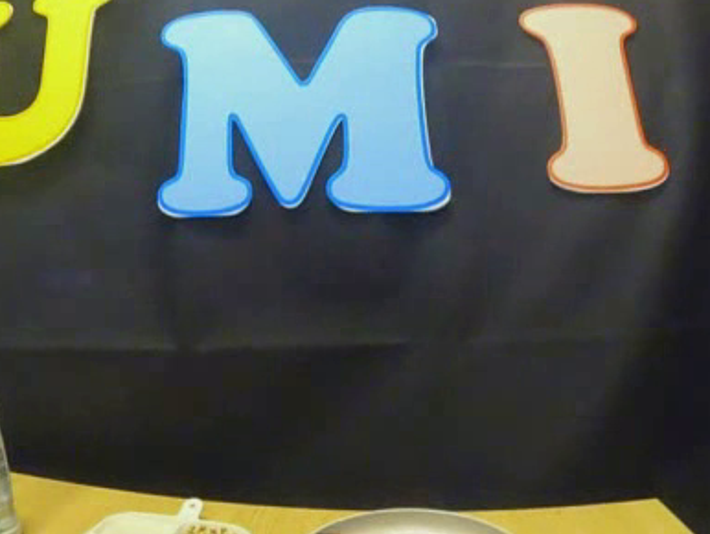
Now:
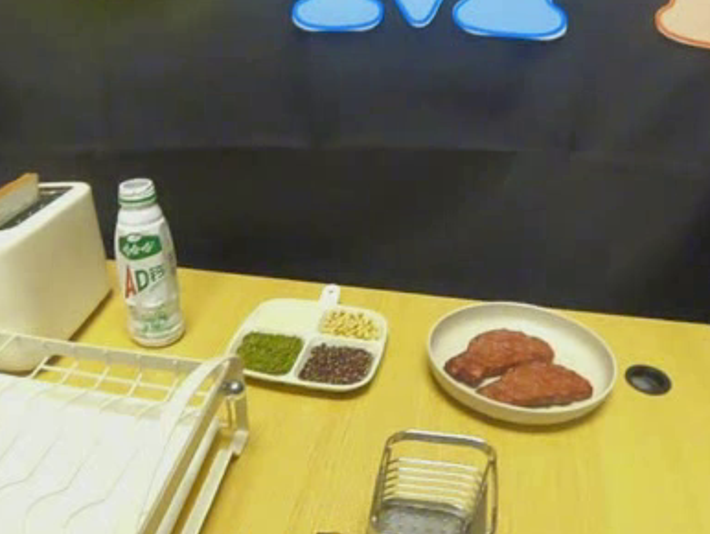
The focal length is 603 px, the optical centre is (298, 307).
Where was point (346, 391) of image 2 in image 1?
out of view
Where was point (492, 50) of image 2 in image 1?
[370, 228]
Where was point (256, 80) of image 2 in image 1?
[119, 270]
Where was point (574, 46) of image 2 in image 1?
[460, 214]
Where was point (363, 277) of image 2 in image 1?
[234, 493]
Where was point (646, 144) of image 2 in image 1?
[550, 314]
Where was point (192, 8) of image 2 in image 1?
[62, 189]
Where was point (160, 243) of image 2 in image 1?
out of view
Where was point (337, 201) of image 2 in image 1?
[205, 405]
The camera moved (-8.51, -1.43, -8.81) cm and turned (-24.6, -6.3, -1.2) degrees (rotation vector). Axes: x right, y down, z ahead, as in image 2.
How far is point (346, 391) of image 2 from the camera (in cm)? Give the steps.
In image 1: out of view, so can't triangulate
Estimated depth: about 56.0 cm
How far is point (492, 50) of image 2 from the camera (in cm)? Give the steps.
In image 1: (370, 228)
Lens distortion: too large to triangulate
Estimated depth: about 66.6 cm
